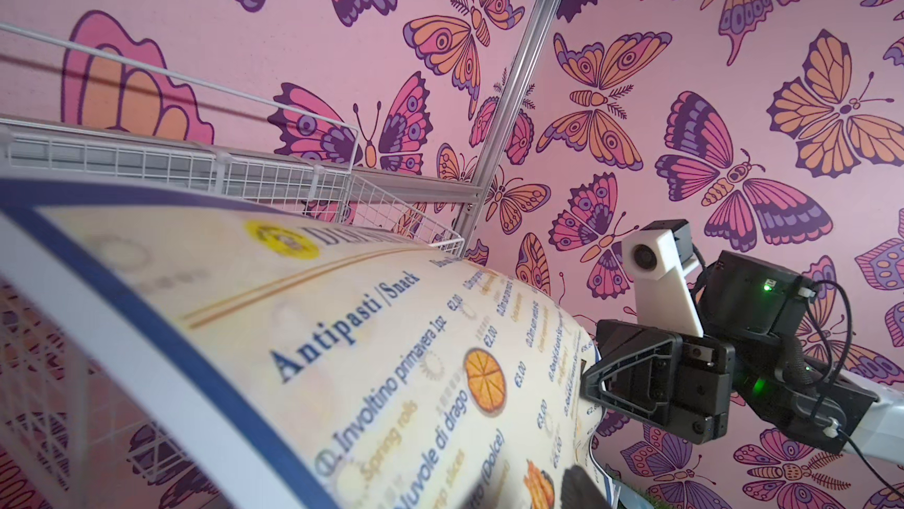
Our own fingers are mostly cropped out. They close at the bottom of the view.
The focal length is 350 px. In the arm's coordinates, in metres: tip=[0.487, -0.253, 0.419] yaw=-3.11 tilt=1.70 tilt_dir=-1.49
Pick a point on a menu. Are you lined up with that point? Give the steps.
Menu: pixel (398, 368)
Spot straight below the gripper: (485, 484)
Error right in the picture ~ -0.031 m
Error up in the picture ~ 0.000 m
Picture right, in the arm's axes = (cos(yaw), sin(yaw)) = (cos(-3.11), sin(-3.11)) = (-1.000, -0.032)
Picture up, in the arm's axes = (-sin(yaw), cos(yaw)) = (0.032, -1.000)
Move = error right * picture right + error up * picture up = -0.031 * (-1.000, -0.032) + 0.000 * (0.032, -1.000) = (0.031, 0.001) m
New position = tip + move = (0.487, -0.253) + (0.031, 0.001) = (0.518, -0.252) m
Length of the move = sqrt(0.031**2 + 0.001**2) = 0.031 m
Lined up (within 0.02 m)? 0.031 >= 0.02, so no
